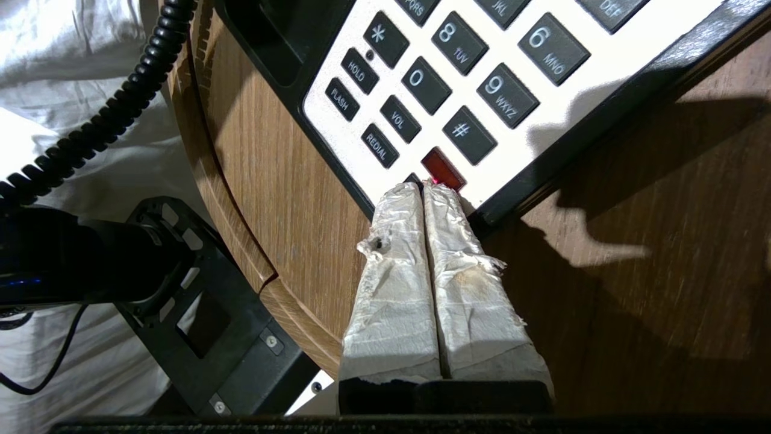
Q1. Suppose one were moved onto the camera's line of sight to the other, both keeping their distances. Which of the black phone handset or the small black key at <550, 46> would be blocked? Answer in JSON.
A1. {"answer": "the black phone handset"}

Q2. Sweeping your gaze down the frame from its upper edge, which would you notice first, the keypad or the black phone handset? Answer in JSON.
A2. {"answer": "the keypad"}

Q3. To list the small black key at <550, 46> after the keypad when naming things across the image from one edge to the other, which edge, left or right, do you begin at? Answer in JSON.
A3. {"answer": "left"}

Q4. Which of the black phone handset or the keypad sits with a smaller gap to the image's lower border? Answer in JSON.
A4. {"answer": "the black phone handset"}

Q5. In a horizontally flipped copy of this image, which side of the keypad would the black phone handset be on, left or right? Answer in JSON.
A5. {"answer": "right"}

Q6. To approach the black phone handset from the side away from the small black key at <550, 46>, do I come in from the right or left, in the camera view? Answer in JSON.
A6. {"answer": "left"}

